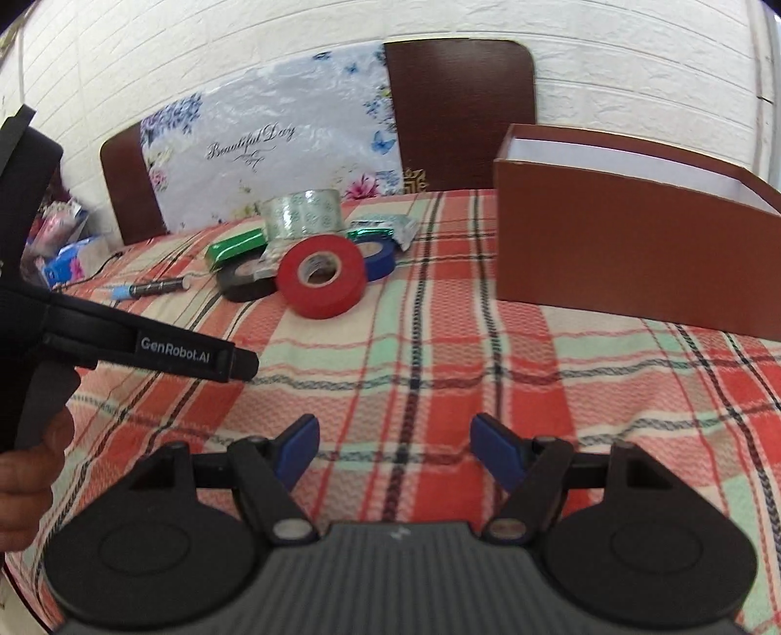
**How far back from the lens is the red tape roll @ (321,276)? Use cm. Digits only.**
28.3

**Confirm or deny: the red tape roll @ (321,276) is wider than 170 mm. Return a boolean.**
False

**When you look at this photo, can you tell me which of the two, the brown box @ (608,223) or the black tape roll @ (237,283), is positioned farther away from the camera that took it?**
black tape roll

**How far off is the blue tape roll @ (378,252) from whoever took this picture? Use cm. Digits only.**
31.0

